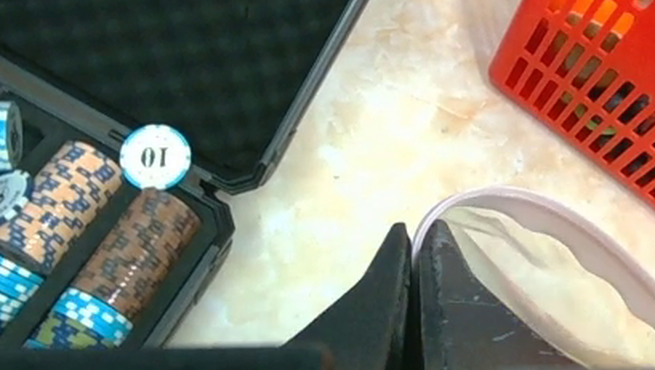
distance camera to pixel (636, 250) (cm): 53.2
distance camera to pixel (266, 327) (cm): 45.5
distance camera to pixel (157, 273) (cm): 39.5
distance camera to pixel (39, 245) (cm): 38.3
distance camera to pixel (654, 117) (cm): 48.3
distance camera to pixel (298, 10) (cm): 42.4
